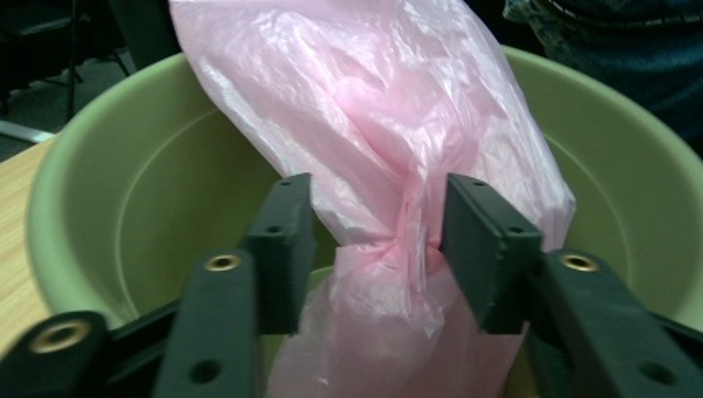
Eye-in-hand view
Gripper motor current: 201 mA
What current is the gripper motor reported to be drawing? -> The gripper motor is drawing 201 mA.
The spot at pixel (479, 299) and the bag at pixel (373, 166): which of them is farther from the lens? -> bag at pixel (373, 166)
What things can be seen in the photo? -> A thin plastic bag, a round tub, the gripper's jaws, part of a wooden surface and some denim cloth are in view.
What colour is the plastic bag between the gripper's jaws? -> Light pink
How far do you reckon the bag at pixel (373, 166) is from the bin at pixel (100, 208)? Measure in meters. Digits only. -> 0.096
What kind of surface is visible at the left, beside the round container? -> A light wooden surface
